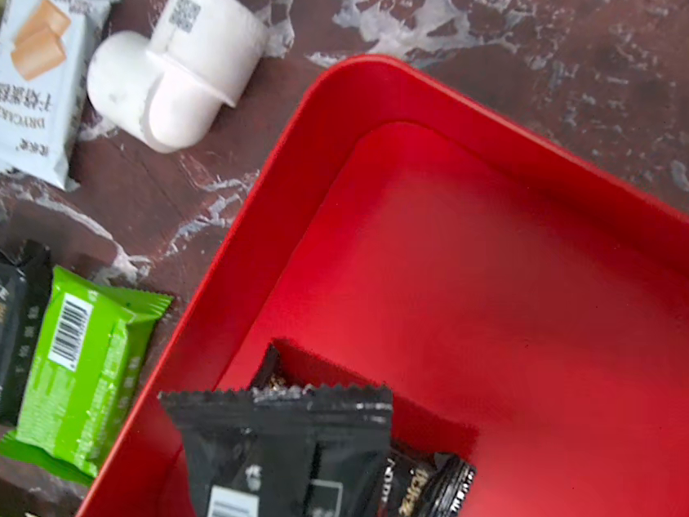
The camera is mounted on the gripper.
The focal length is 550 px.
Query: Need the farther of the storage box at [673, 391] and pixel [146, 493] from the camera.
Result: pixel [146, 493]
Query: From the storage box at [673, 391], how far is pixel [468, 195] in millimetres? Just the number.
Result: 89
Query: checking depth order, pixel [526, 108] or pixel [654, 227] nearer the camera?
Result: pixel [654, 227]
Query: Distance of pixel [588, 489] from the lens in millimetres? Just the number.
Result: 178
